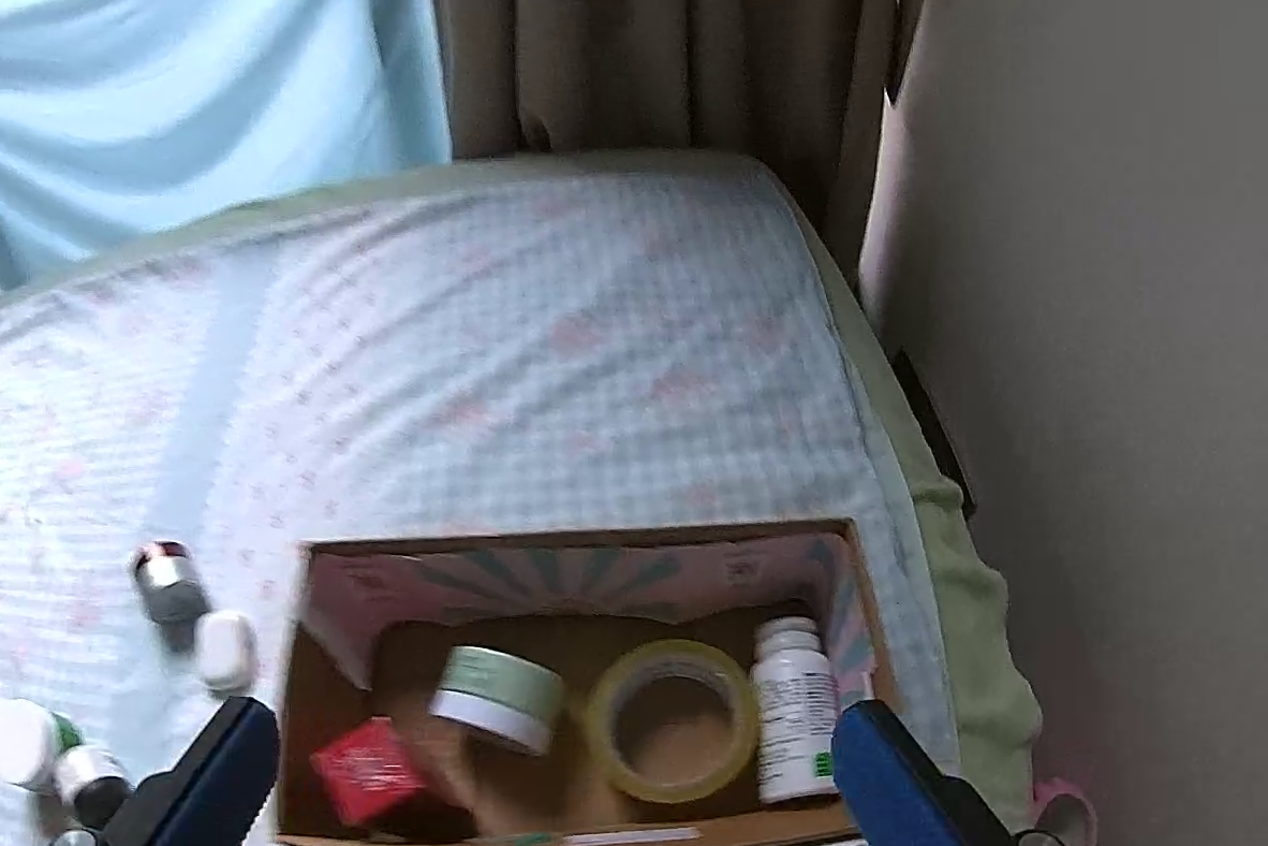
1. How does the blue cloth at 143,33 compare with the small silver-and-black jar at 94,779 in distance from the camera? Answer farther or closer.
farther
2. Looking at the picture, would you say the white pill bottle is left or right of the red-capped silver jar at 170,581?
right
3. From the camera's view, to reach the red-capped silver jar at 170,581, which way must the red cube at 368,769 travel horizontally?
left
